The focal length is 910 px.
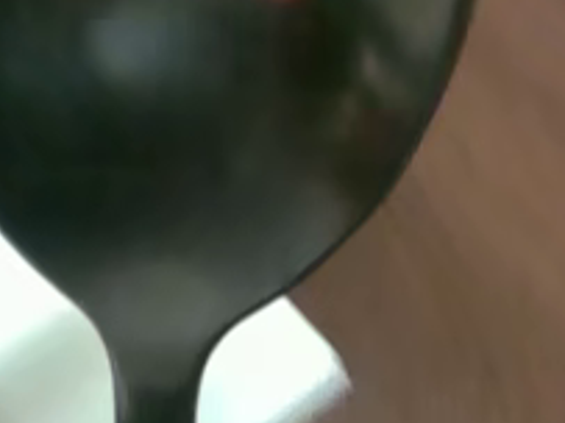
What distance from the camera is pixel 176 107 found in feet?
0.260

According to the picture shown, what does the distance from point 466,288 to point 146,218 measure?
0.184 meters

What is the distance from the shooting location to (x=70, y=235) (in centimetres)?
8.0

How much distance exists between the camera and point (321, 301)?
0.810 ft

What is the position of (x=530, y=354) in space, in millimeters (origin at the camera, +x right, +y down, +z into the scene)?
(65, 38, 256)

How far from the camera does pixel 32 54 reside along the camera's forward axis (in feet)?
0.247

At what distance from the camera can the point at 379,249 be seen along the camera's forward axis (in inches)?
9.83

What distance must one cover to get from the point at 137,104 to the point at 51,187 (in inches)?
0.42

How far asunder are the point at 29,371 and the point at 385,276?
97 millimetres

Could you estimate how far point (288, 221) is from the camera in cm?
8.4

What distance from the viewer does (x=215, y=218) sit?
0.269ft

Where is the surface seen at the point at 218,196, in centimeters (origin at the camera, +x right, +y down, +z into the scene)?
(-0.6, -0.1, 8.2)

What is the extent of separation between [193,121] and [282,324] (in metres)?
0.117

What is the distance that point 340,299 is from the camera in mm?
248

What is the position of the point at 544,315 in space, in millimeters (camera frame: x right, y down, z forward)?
(69, 27, 257)

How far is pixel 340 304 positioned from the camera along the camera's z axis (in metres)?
0.248
